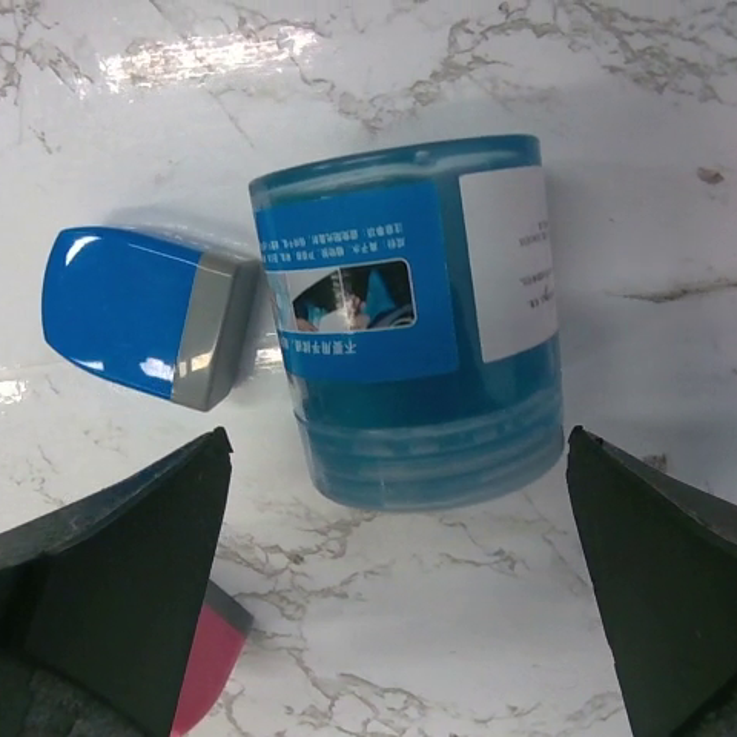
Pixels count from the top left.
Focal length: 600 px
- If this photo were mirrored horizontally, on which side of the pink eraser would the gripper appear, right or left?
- Left.
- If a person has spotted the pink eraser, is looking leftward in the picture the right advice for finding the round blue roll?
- No.
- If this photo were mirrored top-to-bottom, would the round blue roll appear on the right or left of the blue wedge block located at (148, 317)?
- Right.
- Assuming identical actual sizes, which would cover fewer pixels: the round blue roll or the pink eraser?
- The pink eraser.
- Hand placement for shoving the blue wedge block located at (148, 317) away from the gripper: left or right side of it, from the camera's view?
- Right.
